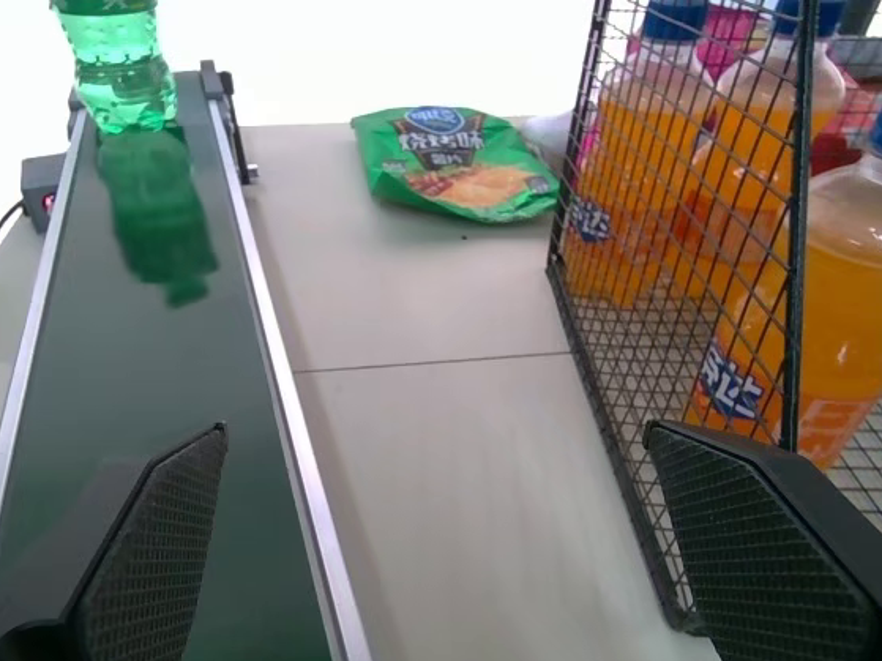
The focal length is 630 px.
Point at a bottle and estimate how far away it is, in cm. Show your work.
Pixel: (122, 74)
Opposite edges: (76, 71), (160, 52)
Apparent size = √((160 − 76)² + (71 − 52)²) = 86 px
Real size ≈ 5.7 cm
Distance = focal length × real size / apparent size = 630 × 5.7 / 86 = 41.8 cm
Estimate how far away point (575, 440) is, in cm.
29.4
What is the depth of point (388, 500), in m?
0.268
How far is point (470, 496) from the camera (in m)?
0.270
